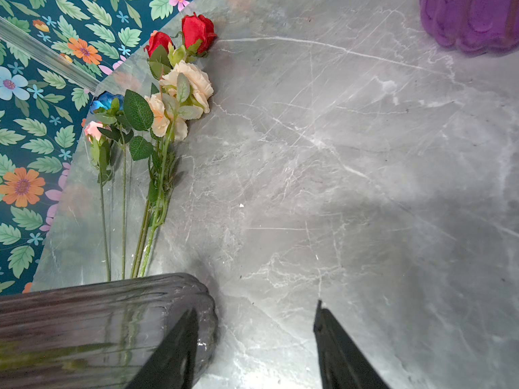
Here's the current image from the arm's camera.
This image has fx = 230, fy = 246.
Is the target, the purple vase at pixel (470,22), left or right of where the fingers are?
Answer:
Right
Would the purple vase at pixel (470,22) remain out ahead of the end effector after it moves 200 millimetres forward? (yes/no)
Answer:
No
